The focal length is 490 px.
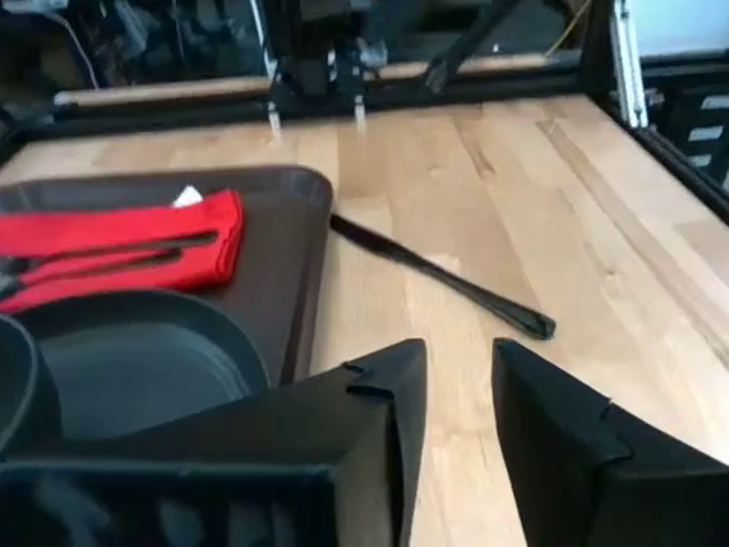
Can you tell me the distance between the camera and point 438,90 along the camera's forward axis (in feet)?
1.973

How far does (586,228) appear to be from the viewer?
40.6 centimetres

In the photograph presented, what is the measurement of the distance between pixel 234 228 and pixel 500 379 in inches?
13.98

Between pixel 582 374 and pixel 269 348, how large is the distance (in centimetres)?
20.0

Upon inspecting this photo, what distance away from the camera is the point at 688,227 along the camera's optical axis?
1.295 ft

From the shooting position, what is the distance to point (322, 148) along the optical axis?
0.550m

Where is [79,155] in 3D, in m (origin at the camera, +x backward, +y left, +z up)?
(-0.582, 0.324, 0.134)

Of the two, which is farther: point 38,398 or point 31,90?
point 31,90

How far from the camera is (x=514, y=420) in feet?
0.284

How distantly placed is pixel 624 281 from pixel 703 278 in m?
0.058

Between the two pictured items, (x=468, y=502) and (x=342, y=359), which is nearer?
(x=468, y=502)

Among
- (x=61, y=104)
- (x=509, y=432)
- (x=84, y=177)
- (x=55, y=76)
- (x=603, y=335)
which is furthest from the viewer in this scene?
(x=55, y=76)

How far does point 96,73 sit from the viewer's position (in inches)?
70.13

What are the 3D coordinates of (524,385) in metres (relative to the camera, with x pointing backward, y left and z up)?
(-0.081, -0.027, -0.019)

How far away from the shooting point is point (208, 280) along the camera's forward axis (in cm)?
37.8

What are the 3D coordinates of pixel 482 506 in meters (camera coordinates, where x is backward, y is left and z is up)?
(-0.236, -0.058, -0.115)

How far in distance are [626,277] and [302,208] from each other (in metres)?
0.277

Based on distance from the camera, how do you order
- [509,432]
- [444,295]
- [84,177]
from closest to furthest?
[509,432]
[444,295]
[84,177]

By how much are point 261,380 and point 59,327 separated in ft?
0.527

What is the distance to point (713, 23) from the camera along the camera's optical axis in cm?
59.1

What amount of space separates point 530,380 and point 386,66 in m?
0.669

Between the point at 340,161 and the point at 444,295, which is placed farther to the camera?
the point at 340,161

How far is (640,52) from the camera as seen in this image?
0.601 m
